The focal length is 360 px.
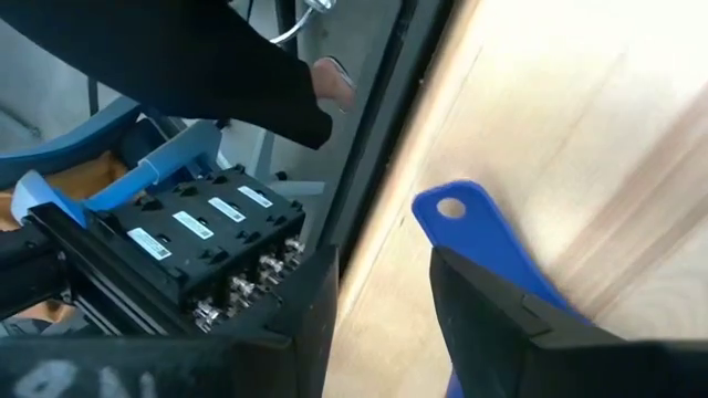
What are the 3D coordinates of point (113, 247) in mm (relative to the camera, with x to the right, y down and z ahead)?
(-207, 42, 308)

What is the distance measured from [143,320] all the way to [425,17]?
30.1cm

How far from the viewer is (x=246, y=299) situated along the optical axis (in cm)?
35.4

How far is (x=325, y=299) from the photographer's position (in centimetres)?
7.4

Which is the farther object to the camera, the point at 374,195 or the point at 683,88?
the point at 374,195

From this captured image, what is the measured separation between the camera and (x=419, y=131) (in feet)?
0.483

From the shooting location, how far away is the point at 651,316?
0.424 ft

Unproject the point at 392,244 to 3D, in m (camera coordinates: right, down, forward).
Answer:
(0.019, 0.022, 0.173)

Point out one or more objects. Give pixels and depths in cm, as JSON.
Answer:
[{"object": "dark blue cup", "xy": [470, 226], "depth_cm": 14.2}]

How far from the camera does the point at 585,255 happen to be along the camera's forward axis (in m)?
0.133

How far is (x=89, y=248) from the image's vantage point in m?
0.307

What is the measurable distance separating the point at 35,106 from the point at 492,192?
2754 millimetres

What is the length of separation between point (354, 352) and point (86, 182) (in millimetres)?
770

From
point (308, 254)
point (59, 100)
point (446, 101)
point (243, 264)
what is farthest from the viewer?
point (59, 100)

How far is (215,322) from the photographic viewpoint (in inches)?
12.10

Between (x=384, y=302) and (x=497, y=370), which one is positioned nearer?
(x=497, y=370)

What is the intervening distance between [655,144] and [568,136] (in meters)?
0.024

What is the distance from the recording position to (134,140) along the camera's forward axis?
770 mm
